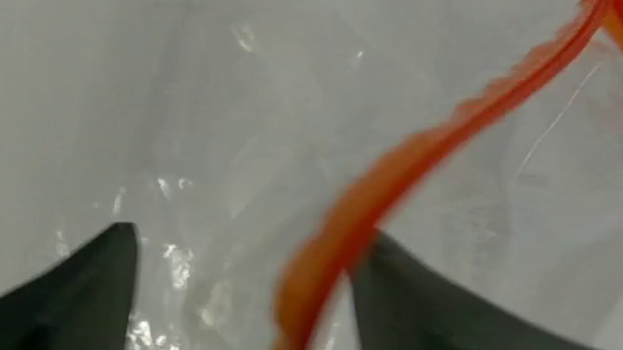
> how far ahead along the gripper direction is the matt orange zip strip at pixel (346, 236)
around 7.5 cm
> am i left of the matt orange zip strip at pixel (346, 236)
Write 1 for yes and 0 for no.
1
